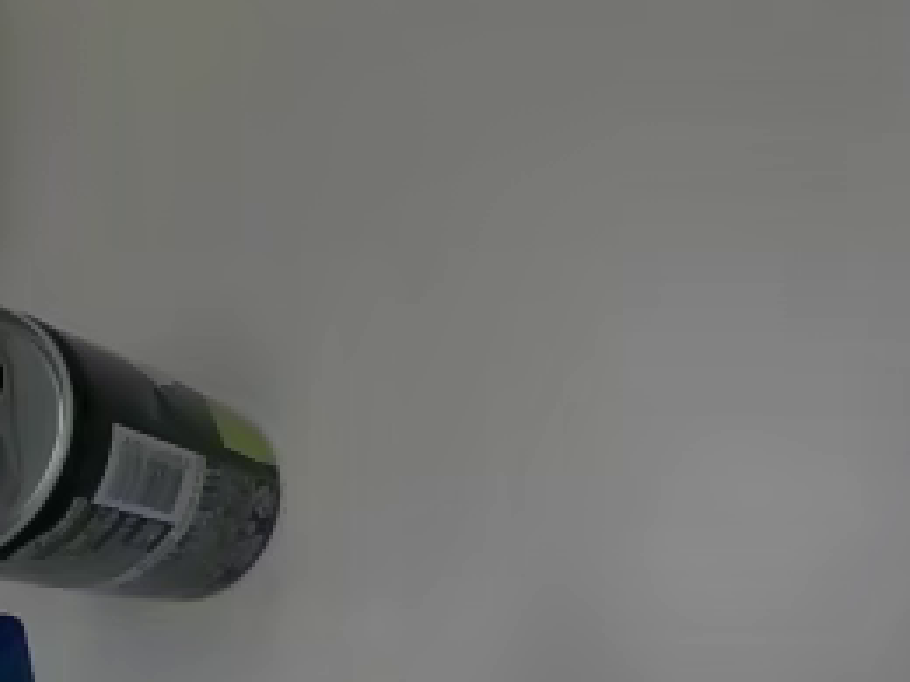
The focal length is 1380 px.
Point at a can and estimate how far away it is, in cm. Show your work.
Position in the image: (57, 456)
Endpoints: (30, 581), (89, 343)
Size in the image = sqrt((89 - 30)**2 + (581 - 343)**2) = 245 px
Real size ~ 5.0 cm
Distance = focal length * real size / size in the image = 1380 * 5.0 / 245 = 28.2 cm
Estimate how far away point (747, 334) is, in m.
0.35
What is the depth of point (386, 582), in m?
0.35
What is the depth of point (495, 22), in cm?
39.0
